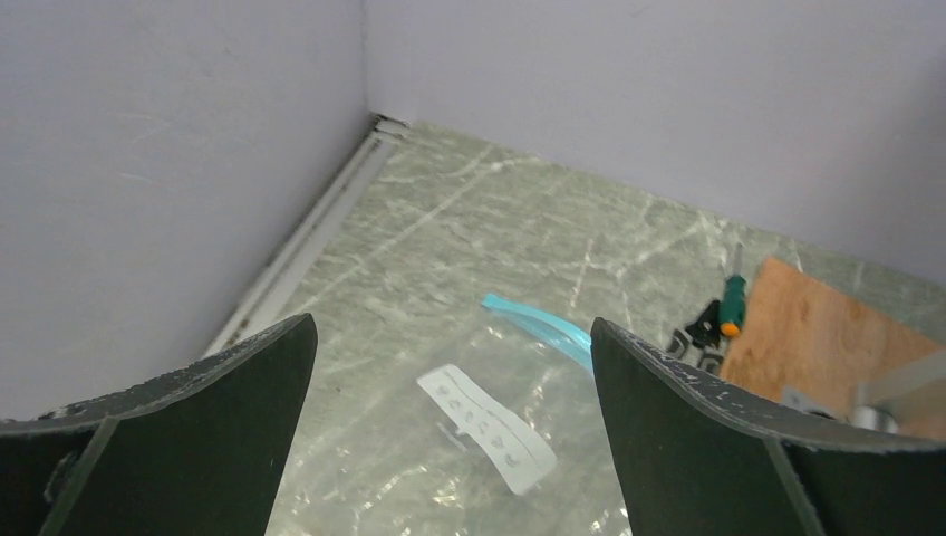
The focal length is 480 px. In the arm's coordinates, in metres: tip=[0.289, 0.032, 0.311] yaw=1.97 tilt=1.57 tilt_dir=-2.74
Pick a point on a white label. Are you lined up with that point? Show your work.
White label: at (520, 455)
Spot straight below the gripper: (411, 527)
Offset right in the image ≈ 0.069 m
Offset up in the image ≈ 0.030 m
Image right, in the arm's axes = (cos(yaw), sin(yaw)) = (cos(1.97), sin(1.97)) = (-0.389, 0.921)
Image up, in the arm's axes = (-sin(yaw), cos(yaw)) = (-0.921, -0.389)
Move = offset right × image right + offset up × image up = 0.069 × (-0.389, 0.921) + 0.030 × (-0.921, -0.389) = (-0.054, 0.052) m
Goal = tip + move = (0.289, 0.032) + (-0.054, 0.052) = (0.235, 0.084) m
Length of the move = √((-0.054)² + 0.052²) = 0.075 m
Lined up (within 0.02 m)? 0.075 ≥ 0.02, so no
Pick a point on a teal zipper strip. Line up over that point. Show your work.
Teal zipper strip: at (553, 329)
Spot straight below the gripper: (411, 527)
Offset right in the image ≈ 0.131 m
Offset up in the image ≈ 0.189 m
Image right, in the arm's axes = (cos(yaw), sin(yaw)) = (cos(1.97), sin(1.97)) = (-0.389, 0.921)
Image up, in the arm's axes = (-sin(yaw), cos(yaw)) = (-0.921, -0.389)
Move = offset right × image right + offset up × image up = 0.131 × (-0.389, 0.921) + 0.189 × (-0.921, -0.389) = (-0.225, 0.047) m
Goal = tip + move = (0.289, 0.032) + (-0.225, 0.047) = (0.064, 0.079) m
Length of the move = √((-0.225)² + 0.047²) = 0.230 m
Lined up before the move (within 0.02 m)? 0.230 ≥ 0.02, so no
